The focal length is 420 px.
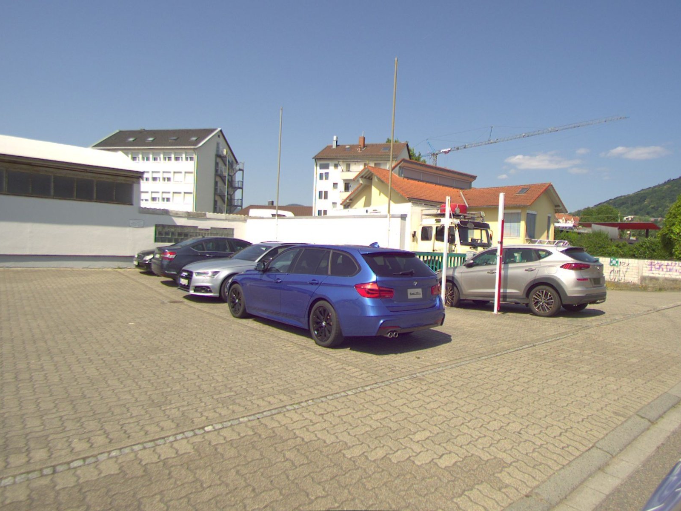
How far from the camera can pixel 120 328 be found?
264 inches

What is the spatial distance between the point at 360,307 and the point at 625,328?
567 centimetres

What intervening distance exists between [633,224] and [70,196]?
56.4m

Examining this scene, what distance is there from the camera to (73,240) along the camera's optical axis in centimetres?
1525

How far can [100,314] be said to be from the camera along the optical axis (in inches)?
309

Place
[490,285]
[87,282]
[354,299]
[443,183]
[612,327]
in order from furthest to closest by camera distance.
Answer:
[443,183]
[87,282]
[490,285]
[612,327]
[354,299]

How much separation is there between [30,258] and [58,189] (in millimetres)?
2428

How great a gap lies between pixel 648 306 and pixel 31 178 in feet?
62.7

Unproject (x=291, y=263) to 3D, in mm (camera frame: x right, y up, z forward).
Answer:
(-779, -121, 6857)

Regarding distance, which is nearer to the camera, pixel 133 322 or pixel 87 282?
pixel 133 322

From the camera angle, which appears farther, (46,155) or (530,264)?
(46,155)

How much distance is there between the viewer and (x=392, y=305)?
550 cm

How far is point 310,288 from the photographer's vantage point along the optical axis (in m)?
6.24

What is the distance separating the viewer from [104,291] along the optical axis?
10.6 metres

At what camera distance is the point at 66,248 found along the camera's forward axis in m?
15.1

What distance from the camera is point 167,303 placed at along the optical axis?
9.69 meters

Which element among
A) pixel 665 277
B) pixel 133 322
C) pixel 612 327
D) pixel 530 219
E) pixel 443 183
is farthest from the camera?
pixel 443 183

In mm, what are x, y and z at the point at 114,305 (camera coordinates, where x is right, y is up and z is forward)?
(-4663, -994, 8893)

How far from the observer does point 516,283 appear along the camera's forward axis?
32.7ft

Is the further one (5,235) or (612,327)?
(5,235)

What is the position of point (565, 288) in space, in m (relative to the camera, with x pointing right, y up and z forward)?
(5.31, -0.76, 9.81)

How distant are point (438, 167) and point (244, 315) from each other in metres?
37.9

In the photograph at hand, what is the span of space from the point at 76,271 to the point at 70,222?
81.6 inches
